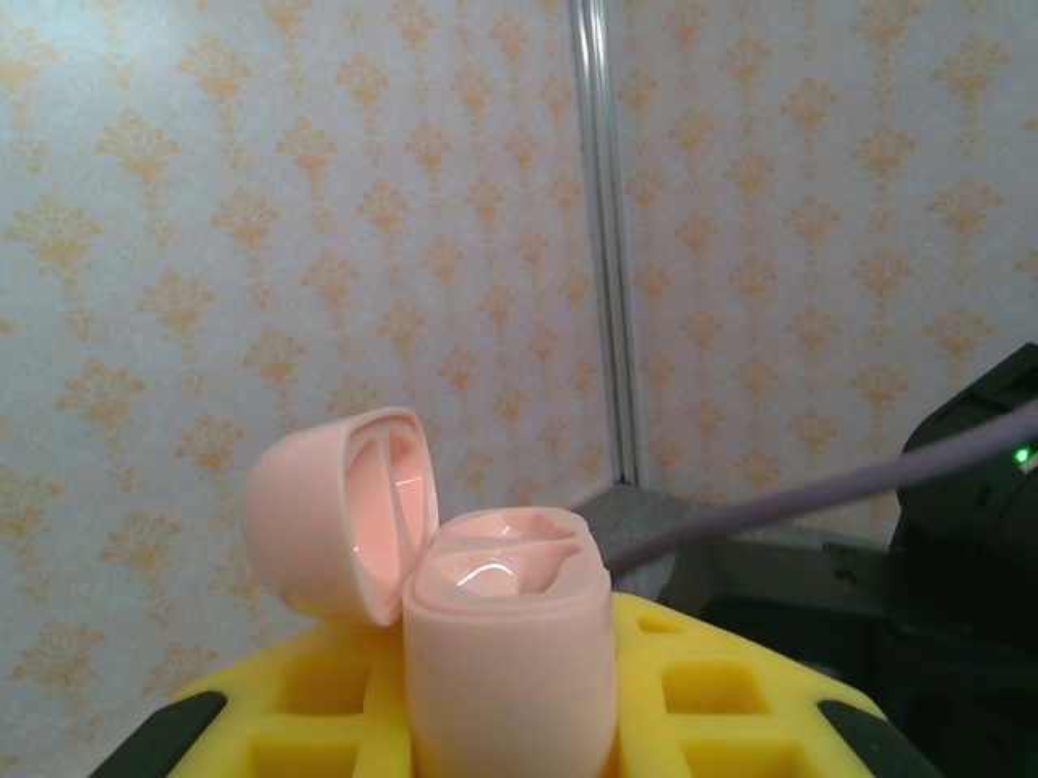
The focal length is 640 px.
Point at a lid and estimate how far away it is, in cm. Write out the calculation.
Pixel: (341, 495)
Edges: (342, 420), (342, 618)
Apparent size = 618 − 420 = 198 px
Actual size ≈ 2.1 cm
Depth = focal length × actual size / apparent size = 640 × 2.1 / 198 = 6.8 cm
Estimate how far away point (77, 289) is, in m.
0.475
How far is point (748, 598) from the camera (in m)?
0.174
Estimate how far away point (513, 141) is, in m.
0.770
